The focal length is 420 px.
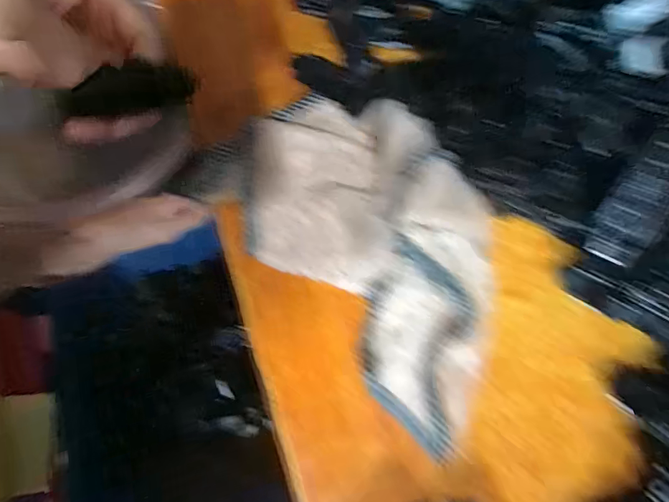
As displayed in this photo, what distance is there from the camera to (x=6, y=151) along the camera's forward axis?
0.55 m

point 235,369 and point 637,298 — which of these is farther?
point 235,369

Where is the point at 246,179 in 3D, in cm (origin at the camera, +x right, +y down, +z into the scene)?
(-5.1, -4.1, 24.2)

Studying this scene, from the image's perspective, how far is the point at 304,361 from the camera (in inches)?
8.86

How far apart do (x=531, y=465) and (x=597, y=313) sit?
0.09 metres

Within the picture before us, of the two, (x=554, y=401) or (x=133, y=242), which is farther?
(x=133, y=242)

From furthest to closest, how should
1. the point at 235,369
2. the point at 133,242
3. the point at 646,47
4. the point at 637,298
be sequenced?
the point at 235,369 → the point at 133,242 → the point at 637,298 → the point at 646,47

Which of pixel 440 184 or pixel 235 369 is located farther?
pixel 235 369

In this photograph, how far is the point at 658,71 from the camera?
0.20 metres

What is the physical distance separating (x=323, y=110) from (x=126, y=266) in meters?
0.52

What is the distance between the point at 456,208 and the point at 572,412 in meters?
0.13

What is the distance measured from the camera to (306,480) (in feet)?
0.69

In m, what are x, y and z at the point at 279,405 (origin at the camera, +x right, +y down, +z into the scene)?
(-0.029, 0.081, 0.220)

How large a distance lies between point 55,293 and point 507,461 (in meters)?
0.63

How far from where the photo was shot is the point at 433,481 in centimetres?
21.4

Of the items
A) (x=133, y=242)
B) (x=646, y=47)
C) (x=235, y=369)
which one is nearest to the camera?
(x=646, y=47)

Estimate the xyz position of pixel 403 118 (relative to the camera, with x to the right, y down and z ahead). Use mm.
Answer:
(36, -70, 221)

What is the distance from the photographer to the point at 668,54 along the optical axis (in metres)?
0.19

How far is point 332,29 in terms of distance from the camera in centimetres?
27.3

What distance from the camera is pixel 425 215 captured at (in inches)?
9.24

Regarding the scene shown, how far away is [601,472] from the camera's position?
21.6 cm

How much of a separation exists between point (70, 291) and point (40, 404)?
16.0cm
